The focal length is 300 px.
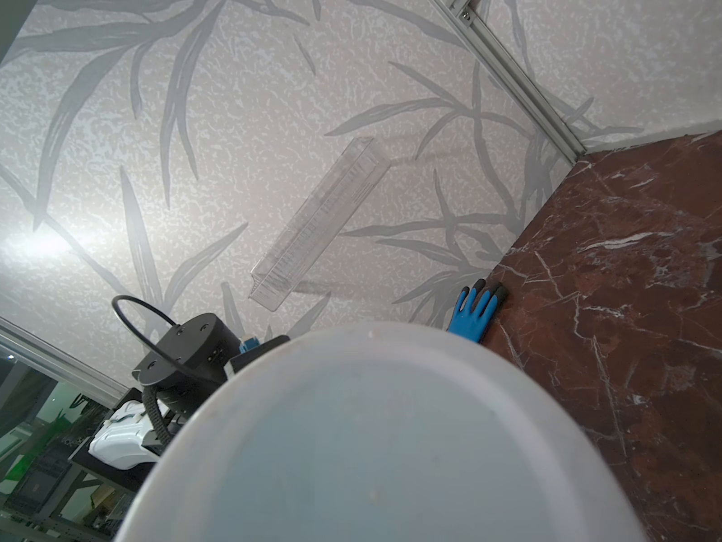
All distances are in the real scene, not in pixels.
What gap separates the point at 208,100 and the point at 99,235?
330 mm

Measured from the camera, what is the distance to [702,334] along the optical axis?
11.18 inches

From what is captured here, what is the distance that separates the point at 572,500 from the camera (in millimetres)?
64

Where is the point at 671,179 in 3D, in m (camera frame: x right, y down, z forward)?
(0.446, -0.122, 0.412)

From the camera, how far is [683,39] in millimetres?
383

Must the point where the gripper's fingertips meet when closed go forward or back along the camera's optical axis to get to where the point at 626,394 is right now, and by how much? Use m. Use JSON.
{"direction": "forward", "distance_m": 0.216}

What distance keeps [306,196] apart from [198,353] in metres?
0.49

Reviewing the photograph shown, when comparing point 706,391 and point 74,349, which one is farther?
point 74,349

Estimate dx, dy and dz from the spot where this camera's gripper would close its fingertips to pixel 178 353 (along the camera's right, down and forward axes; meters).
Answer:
(-0.128, 0.001, 0.117)

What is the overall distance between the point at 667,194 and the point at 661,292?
0.16 m

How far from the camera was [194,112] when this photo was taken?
607mm

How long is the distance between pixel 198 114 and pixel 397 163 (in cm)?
40.2

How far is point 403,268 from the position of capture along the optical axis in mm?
707

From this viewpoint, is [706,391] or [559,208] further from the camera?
[559,208]

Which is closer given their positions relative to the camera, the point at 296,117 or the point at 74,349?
the point at 296,117

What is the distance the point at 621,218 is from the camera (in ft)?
1.45

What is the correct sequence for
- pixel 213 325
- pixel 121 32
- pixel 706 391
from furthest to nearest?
pixel 121 32, pixel 706 391, pixel 213 325

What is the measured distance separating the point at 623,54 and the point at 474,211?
1.103ft

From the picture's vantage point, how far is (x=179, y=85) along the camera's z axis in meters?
0.59

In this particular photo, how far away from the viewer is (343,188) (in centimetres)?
65.9

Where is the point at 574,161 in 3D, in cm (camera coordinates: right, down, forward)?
(48.2, -23.1, 66.0)

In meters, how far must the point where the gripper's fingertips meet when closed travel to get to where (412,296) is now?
0.64

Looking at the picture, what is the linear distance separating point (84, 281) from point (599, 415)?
0.90m

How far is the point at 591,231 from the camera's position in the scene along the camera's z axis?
1.569 ft

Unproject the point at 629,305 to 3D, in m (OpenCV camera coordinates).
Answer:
(0.336, 0.040, 0.361)

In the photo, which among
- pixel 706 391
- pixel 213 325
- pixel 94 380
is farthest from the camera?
pixel 94 380

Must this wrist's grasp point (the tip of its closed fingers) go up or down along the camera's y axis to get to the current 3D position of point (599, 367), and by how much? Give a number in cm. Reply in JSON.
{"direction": "down", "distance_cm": 5.6}
